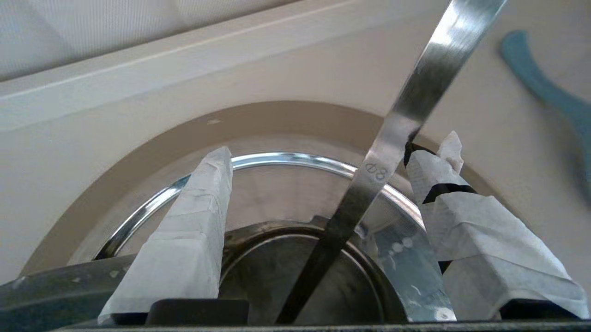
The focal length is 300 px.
What distance is the surface at x=69, y=251 from the camera at?
A) 0.093 m
B) 0.169 m
B
Where along the depth axis is the surface at x=47, y=44, counting from the camera?
A) 0.571 m
B) 0.978 m
C) 0.194 m
D) 0.333 m
C
depth of the surface at x=571, y=172
A) 0.182 m
B) 0.322 m
A
